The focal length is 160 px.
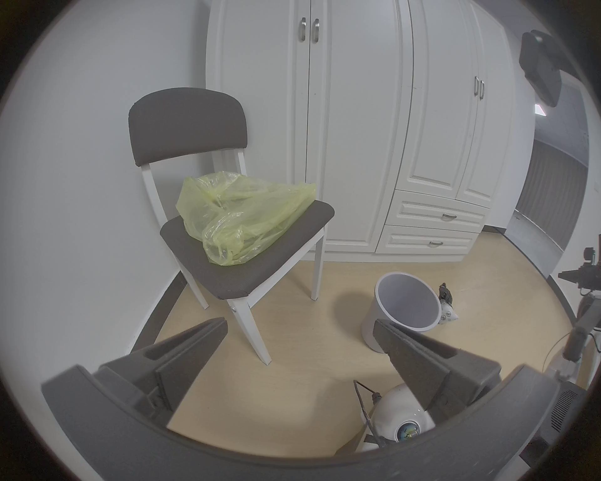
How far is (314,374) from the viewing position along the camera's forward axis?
0.444 m

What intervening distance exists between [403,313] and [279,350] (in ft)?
1.640

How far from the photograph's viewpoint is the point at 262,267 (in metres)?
0.250

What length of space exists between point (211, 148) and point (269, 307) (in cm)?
63.8

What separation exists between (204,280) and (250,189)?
280mm

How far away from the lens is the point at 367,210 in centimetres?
71.2

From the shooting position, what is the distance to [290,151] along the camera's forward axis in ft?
1.898

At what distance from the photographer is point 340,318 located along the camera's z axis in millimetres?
623

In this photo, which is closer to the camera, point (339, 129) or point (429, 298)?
point (429, 298)

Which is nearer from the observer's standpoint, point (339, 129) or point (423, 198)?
point (339, 129)

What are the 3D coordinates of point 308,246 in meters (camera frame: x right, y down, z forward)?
(0.021, 0.015, 0.412)

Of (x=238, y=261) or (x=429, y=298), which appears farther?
(x=429, y=298)

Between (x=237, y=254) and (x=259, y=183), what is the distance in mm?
276

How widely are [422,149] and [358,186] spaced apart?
336 millimetres

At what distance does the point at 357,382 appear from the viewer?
1.347ft

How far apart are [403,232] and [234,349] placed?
0.940 m

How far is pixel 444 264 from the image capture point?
2.879 ft

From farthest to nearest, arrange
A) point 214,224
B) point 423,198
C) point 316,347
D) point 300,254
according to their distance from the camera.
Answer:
point 423,198
point 316,347
point 300,254
point 214,224

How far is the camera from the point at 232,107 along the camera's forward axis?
0.428 meters

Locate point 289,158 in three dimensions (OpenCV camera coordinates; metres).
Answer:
(-0.044, -0.325, 0.594)

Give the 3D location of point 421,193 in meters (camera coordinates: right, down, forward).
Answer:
(0.571, -0.225, 0.639)

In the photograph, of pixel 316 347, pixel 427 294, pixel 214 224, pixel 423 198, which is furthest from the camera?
pixel 423 198

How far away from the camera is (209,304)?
65.2 cm
